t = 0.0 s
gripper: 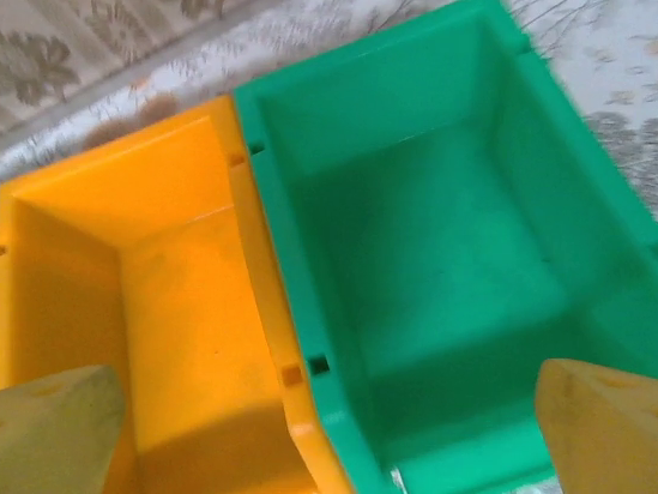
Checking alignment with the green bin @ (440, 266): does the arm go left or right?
Relative to the gripper, the green bin @ (440, 266) is on the right.
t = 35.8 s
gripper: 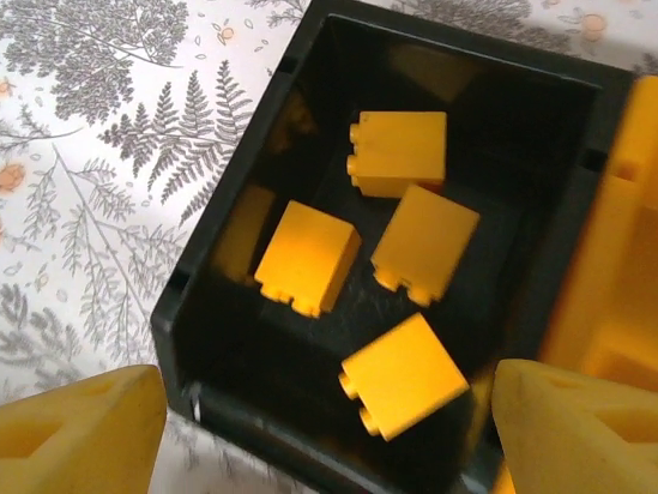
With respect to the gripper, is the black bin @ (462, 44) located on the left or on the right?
In the photo, the black bin @ (462, 44) is found to the right of the gripper.
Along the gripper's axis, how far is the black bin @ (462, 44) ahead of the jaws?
Ignoring sideways offset, the black bin @ (462, 44) is ahead of the fingertips along the gripper's pointing direction by 4.2 inches.
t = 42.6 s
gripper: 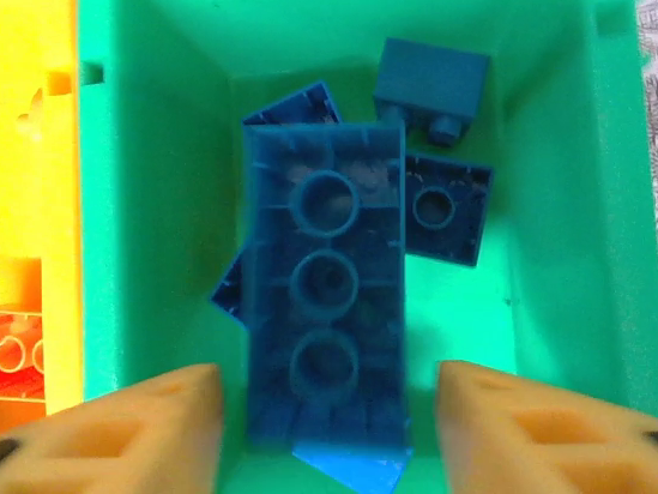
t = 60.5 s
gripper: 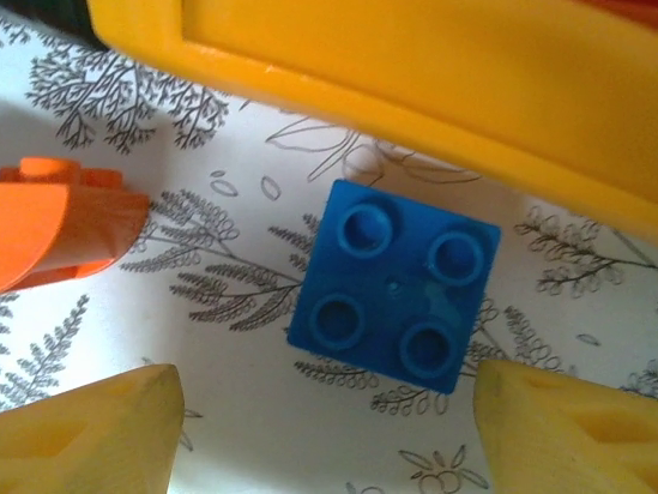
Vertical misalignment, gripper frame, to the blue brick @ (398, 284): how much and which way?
The gripper's vertical error to the blue brick @ (398, 284), expressed in its own frame, is 0.9 inches up.
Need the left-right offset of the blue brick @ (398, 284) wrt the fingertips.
Measured left/right from the fingertips, the blue brick @ (398, 284) sits 0.5 inches to the right.
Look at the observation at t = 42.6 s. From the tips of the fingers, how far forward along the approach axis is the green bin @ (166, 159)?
Along where the gripper points, the separation between its tips and the green bin @ (166, 159) is 2.0 inches.
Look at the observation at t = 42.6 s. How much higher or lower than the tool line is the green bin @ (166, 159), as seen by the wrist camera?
In the tool frame, the up-or-down offset from the tool line to the green bin @ (166, 159) is 1.2 inches up.
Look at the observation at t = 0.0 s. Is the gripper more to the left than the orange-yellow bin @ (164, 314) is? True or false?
false
